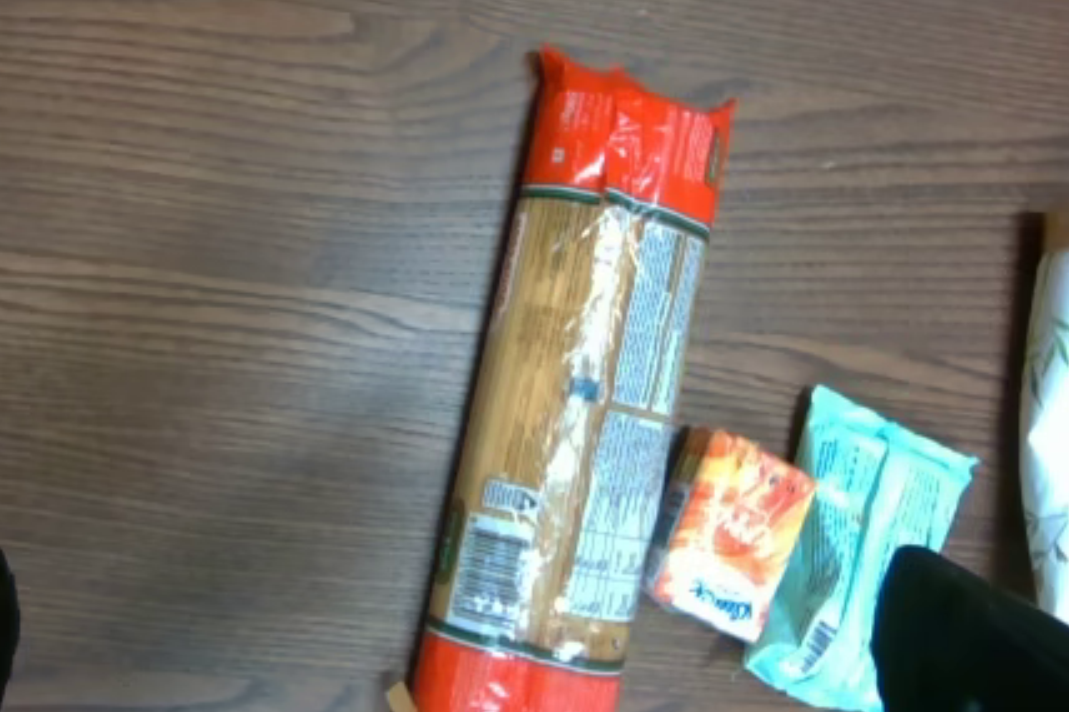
<question>Were the wrist camera rolled upside down about its lens axis, would the barcode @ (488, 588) show up to the left or right of the packet @ (892, 478)?</question>
<answer>right</answer>
<question>If the arm picks up the packet @ (892, 478) and sets it down on the barcode, is its sideways motion in the image leftward?</question>
<answer>yes</answer>
<question>In pixel coordinates with the origin at the top-left and y increasing downward, which has the smaller y value: the packet @ (892, 478) or the barcode?</question>
<answer>the packet</answer>
<question>Measuring distance in pixels from the image's bottom edge, which of the packet @ (892, 478) or the barcode is farther?</question>
<answer>the packet</answer>
